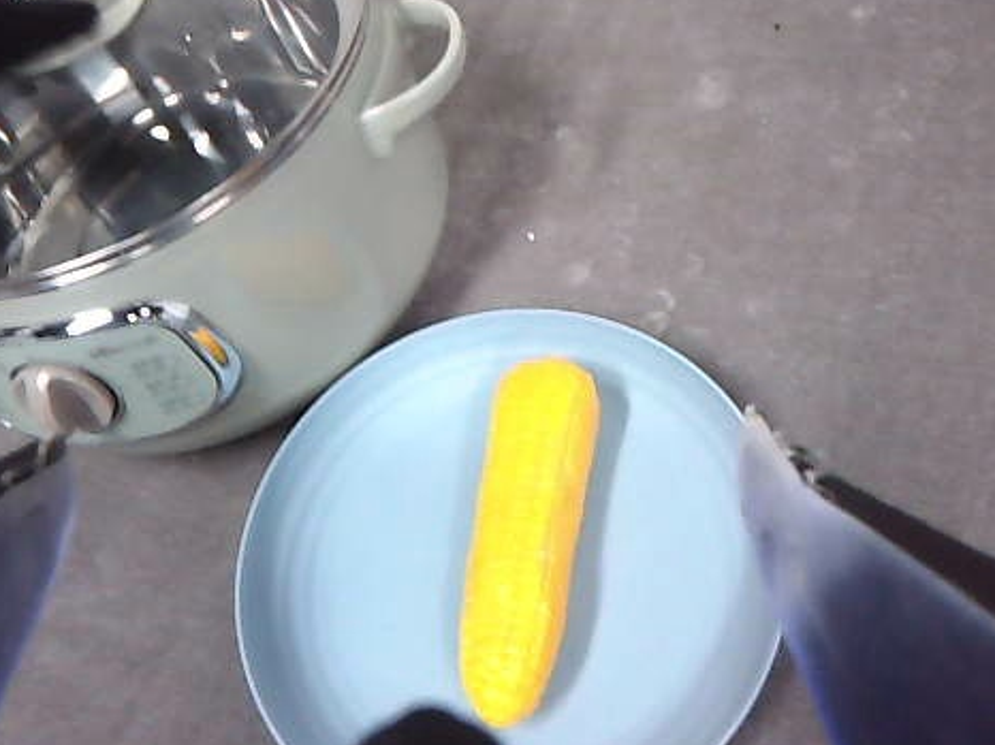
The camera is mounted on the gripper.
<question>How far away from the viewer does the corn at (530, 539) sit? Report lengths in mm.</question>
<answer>328 millimeters</answer>
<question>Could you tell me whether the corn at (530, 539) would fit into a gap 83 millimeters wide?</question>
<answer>yep</answer>
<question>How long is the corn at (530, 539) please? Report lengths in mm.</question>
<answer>132 millimeters</answer>
